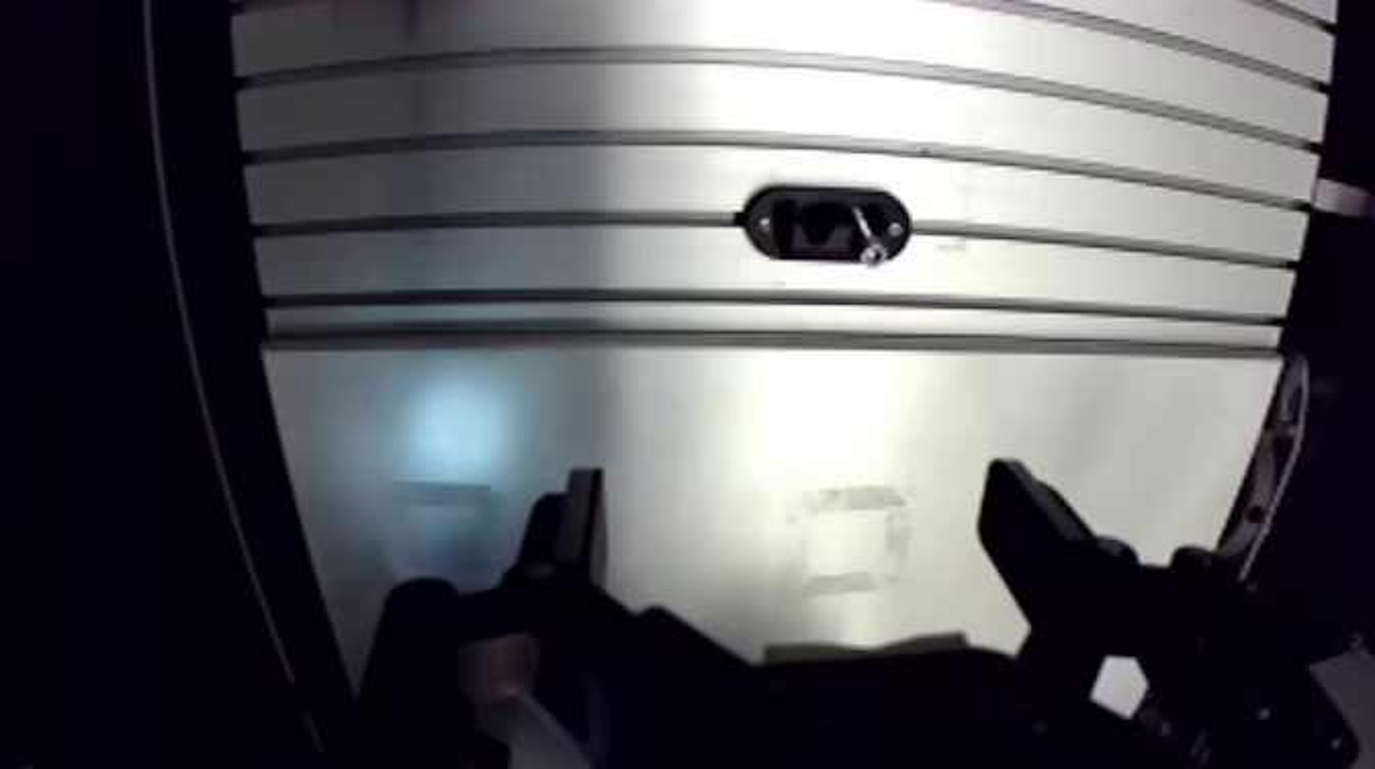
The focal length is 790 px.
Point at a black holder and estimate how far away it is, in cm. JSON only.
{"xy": [794, 221], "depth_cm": 45.6}
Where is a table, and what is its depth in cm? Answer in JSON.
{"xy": [1146, 420], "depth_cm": 52.7}
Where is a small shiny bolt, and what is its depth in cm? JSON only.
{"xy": [874, 252], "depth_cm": 46.1}
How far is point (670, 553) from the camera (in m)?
0.573
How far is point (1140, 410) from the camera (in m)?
0.524
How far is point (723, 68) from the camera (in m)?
0.429
